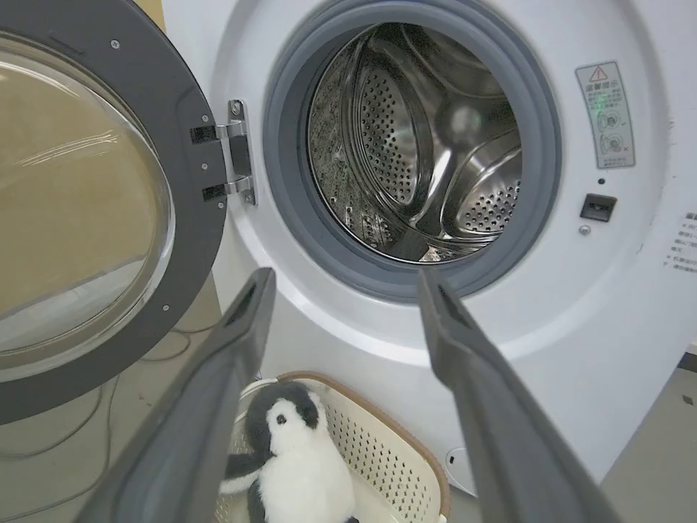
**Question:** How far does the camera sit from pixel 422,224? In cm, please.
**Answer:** 78.8 centimetres

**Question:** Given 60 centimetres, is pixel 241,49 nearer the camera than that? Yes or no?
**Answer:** Yes

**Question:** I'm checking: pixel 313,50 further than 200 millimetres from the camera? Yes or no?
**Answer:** Yes

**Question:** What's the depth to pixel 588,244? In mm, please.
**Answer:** 315 millimetres

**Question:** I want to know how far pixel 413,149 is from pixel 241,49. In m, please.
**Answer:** 0.416 metres

